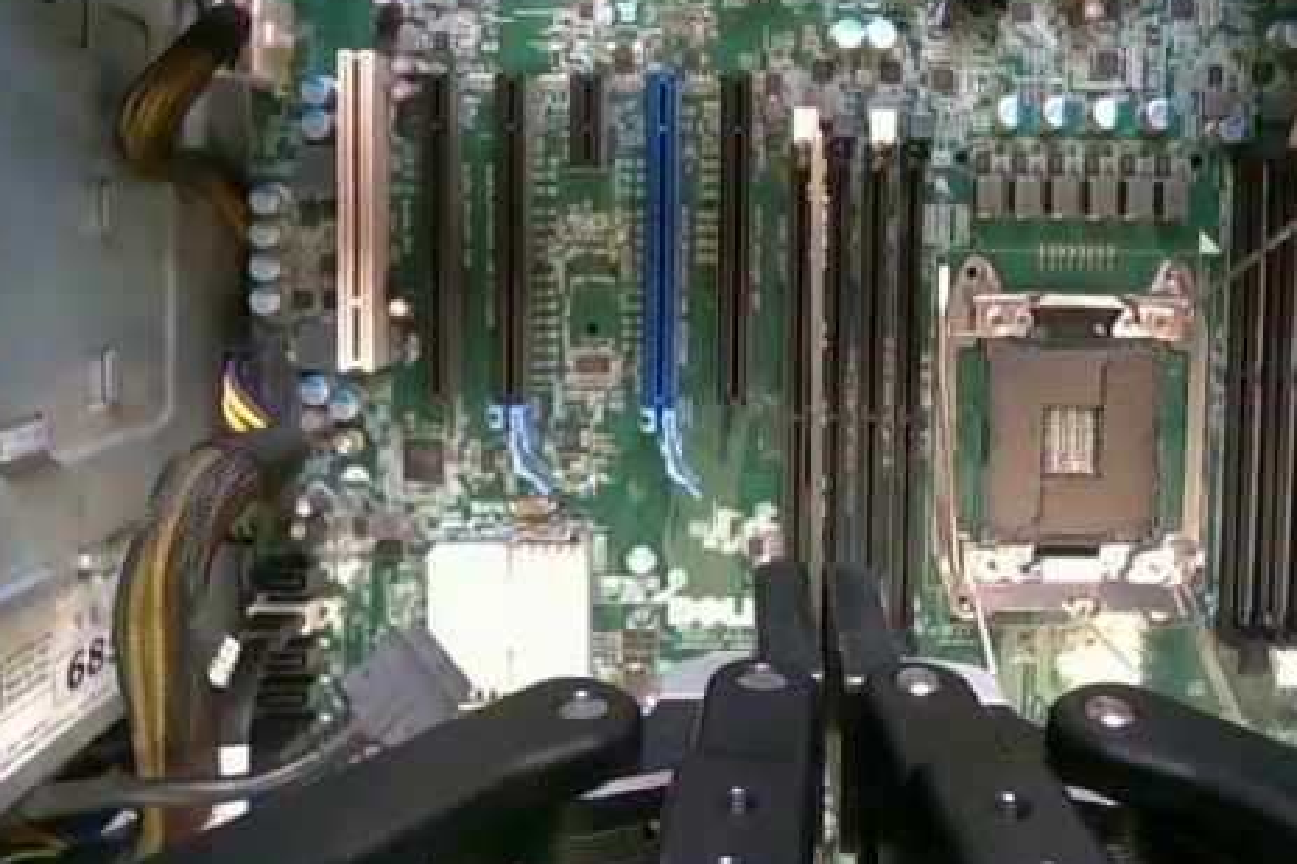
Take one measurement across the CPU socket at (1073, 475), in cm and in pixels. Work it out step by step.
Real size: about 8.6 cm
Edges: (1073, 294), (1073, 599)
Size in the image = 599 - 294 = 305 px
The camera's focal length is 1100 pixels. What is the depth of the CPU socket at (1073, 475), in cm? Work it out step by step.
Distance from the camera = focal length * real size / size in the image = 1100 * 8.6 / 305 = 31.0 cm
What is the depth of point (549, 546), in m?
0.305
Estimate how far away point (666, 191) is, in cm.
29.7
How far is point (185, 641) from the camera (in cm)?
23.0
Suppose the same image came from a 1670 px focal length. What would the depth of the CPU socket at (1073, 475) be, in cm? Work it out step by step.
Distance from the camera = focal length * real size / size in the image = 1670 * 8.6 / 305 = 47.1 cm
